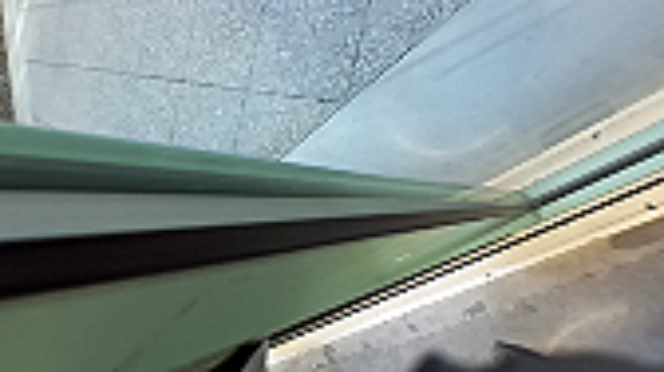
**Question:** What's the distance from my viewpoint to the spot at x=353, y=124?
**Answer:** 42.3 in

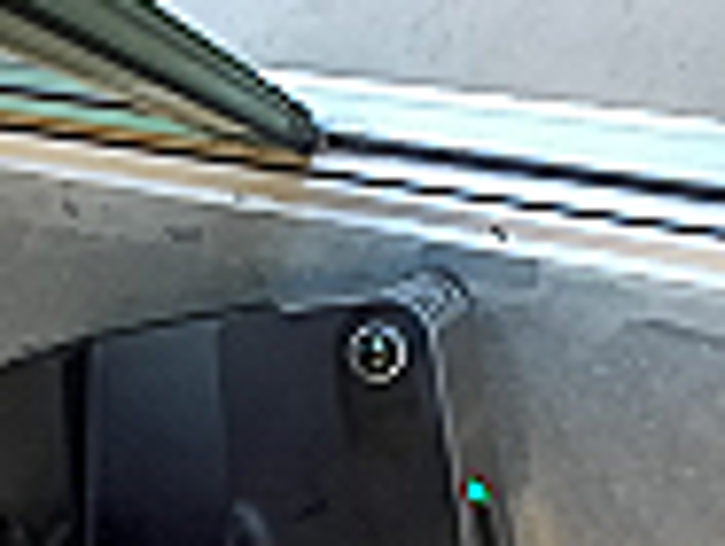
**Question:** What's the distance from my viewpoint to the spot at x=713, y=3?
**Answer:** 32.8 in

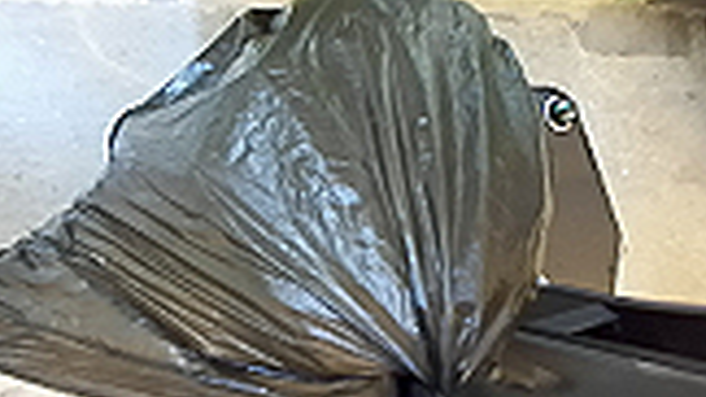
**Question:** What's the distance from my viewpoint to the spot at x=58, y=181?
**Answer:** 24.6 in

